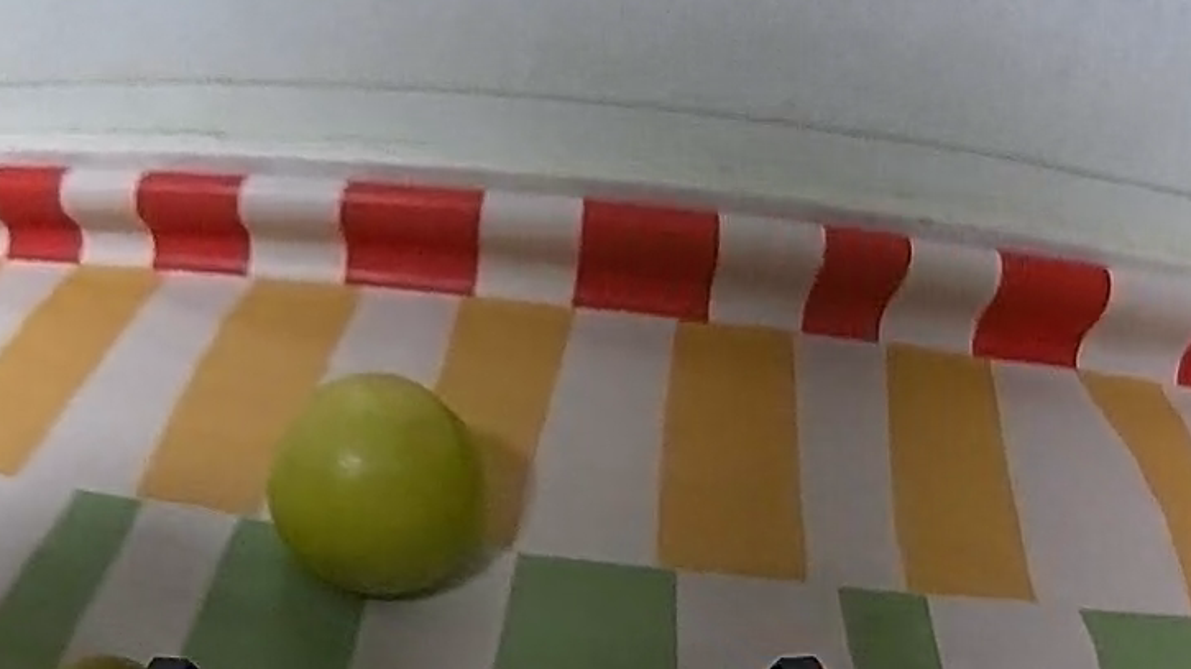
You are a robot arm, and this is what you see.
Measure the width of the big yellow-green fruit at (372, 482) from the image. I need it in centimetres. Round it. 5
What's the camera's distance to the big yellow-green fruit at (372, 482) (centimetres)? Round it. 21
